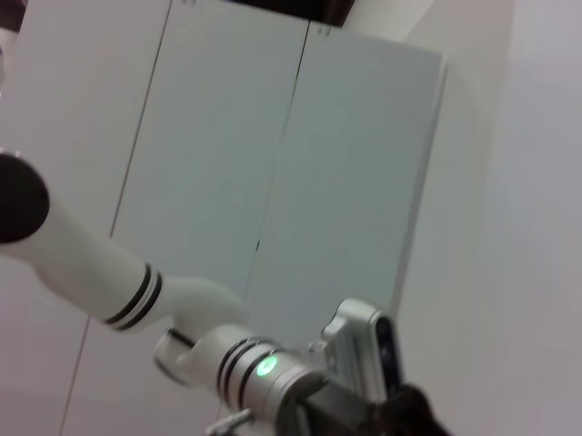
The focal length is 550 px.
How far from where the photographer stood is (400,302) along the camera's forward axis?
3.669 ft

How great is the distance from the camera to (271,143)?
45.10 inches

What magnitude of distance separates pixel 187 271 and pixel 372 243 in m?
0.381

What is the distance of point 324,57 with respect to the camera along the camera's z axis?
1179mm

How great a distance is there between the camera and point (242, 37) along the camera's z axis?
3.824 feet

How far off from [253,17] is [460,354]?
794mm

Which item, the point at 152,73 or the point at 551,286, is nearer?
the point at 551,286

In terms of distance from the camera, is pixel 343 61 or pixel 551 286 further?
pixel 343 61

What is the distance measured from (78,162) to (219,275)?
0.359 m

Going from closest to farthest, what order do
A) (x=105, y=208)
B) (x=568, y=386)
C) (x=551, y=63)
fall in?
(x=568, y=386)
(x=551, y=63)
(x=105, y=208)

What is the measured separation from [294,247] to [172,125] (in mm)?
352

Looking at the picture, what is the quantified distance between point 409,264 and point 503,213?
33.7 centimetres

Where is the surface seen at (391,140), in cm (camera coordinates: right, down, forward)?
(20.1, -17.0, 117.2)

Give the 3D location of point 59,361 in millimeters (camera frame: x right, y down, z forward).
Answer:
(-453, 270, 1060)

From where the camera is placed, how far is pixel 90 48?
1130mm

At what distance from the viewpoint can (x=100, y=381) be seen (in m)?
1.064

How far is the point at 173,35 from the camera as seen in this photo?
1.150 meters

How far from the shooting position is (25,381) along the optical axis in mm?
1051

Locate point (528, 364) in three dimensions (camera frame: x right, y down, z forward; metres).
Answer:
(0.278, 0.174, 0.668)

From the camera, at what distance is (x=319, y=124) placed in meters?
1.160

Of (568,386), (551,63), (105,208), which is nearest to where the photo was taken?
(568,386)

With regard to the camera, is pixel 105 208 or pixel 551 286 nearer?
pixel 551 286

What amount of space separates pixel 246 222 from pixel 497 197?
1.646 ft
